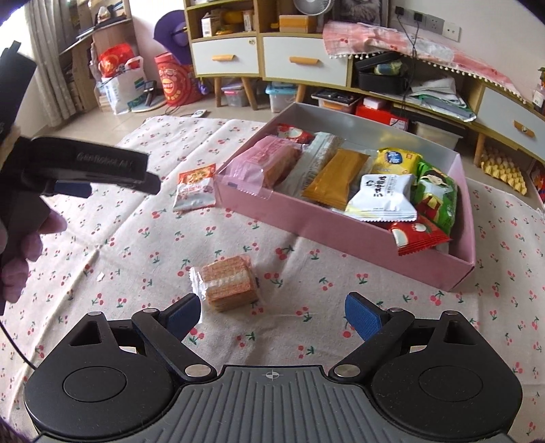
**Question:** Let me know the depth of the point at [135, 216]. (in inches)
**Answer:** About 10.6 in from the camera.

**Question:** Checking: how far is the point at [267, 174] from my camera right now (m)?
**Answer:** Depth: 0.222 m.

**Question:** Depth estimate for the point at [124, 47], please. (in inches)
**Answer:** It's 43.9 in away.

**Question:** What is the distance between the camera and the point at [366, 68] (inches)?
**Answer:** It's about 30.2 in away.

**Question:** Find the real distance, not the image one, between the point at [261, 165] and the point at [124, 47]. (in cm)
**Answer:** My estimate is 177.8 cm.

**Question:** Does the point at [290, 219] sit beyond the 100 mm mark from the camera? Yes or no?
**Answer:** Yes

